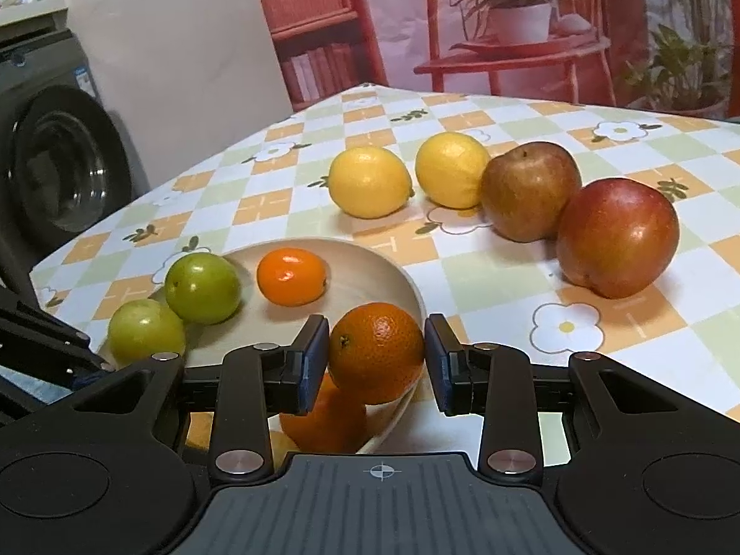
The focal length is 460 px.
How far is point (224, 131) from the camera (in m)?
1.307
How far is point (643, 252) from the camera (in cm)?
19.4
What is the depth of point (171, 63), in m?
1.197
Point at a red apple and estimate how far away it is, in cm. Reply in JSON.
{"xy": [618, 237], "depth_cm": 19.8}
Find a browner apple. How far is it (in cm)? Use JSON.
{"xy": [532, 190], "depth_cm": 25.8}
